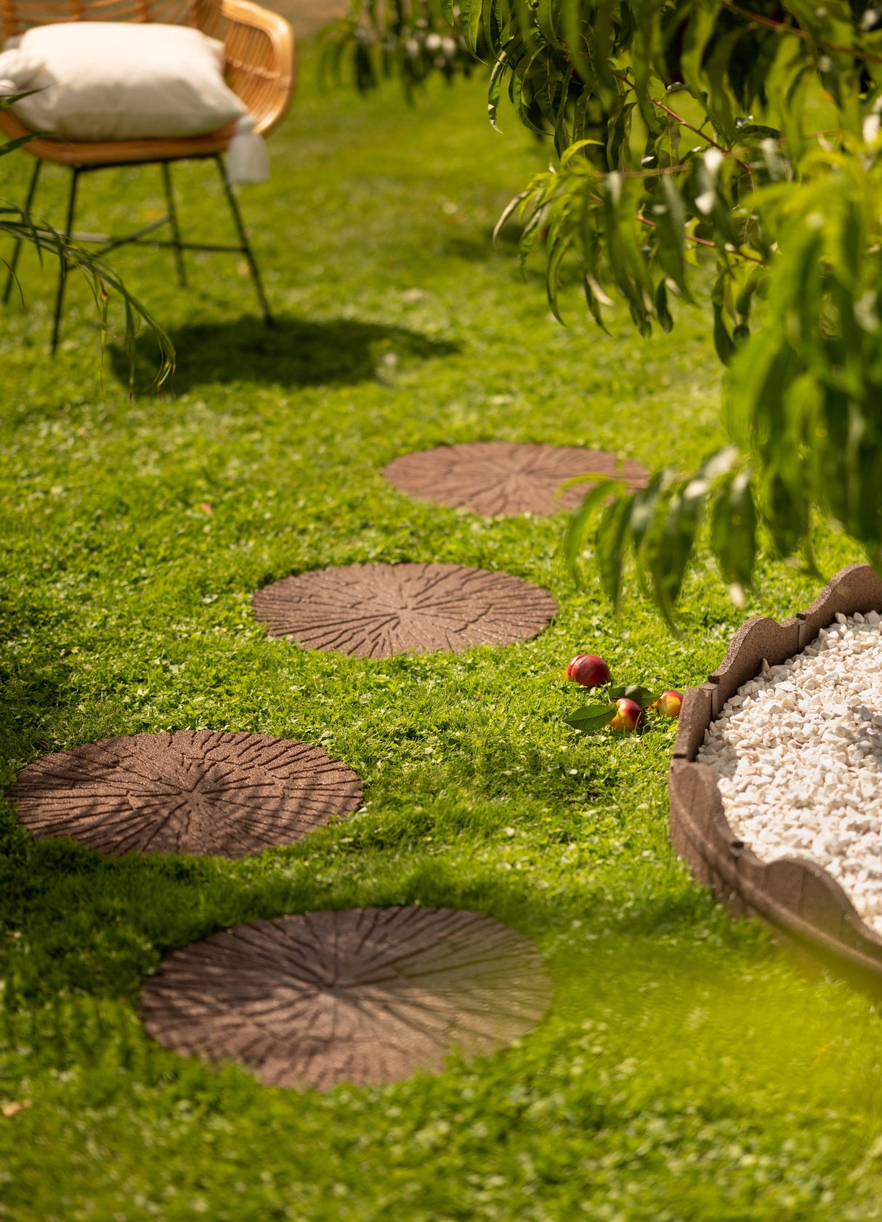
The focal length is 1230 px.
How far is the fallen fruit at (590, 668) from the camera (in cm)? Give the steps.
Edges: (565, 670), (609, 671)
Actual size: about 9.7 cm
Size in the image = sqrt((609 - 565)^2 + (671 - 670)^2) = 44 px
Distance from the camera = focal length * actual size / size in the image = 1230 * 9.7 / 44 = 271.2 cm
